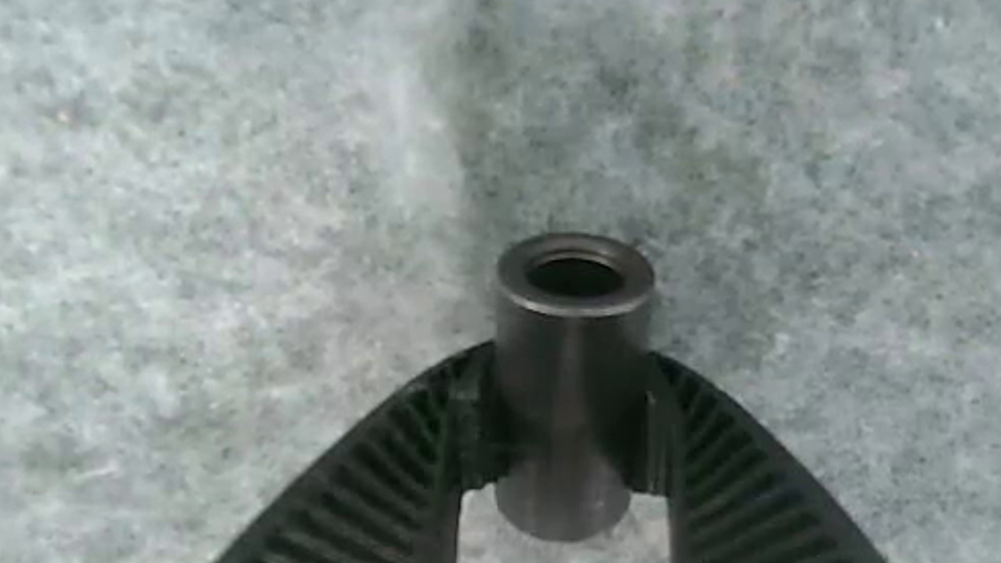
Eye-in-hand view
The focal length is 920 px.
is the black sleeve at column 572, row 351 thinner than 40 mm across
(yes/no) yes
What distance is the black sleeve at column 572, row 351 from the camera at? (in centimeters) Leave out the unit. 10.5
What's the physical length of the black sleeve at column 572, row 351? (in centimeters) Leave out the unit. 4.0
